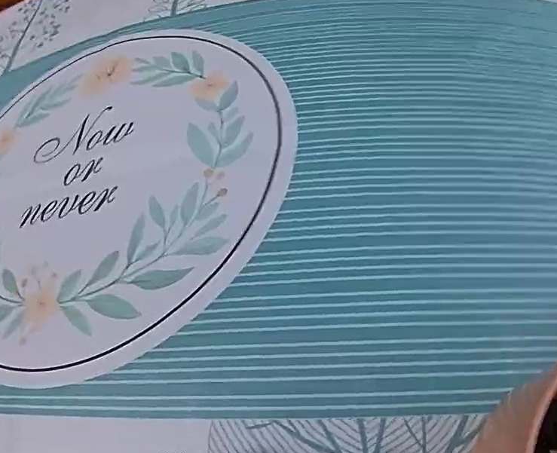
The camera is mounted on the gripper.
Is the distance from the camera to pixel x=461, y=49 smaller than the distance from the camera to the pink box at x=507, y=443? True or false?
False.

Answer this for the image: pixel x=111, y=50 closer to the camera than pixel x=185, y=218? True or false?
False.

What depth would a depth sensor at the camera report for pixel x=19, y=327? (in m) Roughly is fine.
0.17 metres.

How much further away from here is pixel x=430, y=5 than pixel x=269, y=383? (in m) Roughly is fine.
0.09 metres.

Straight-line distance, pixel x=269, y=383 to the pink box at x=507, y=443? (in m) Roughly is fine.
0.08 metres.

How far away does pixel x=499, y=59 sit from the point where this was shot? (in m) Roughly is fine.
0.20 metres.

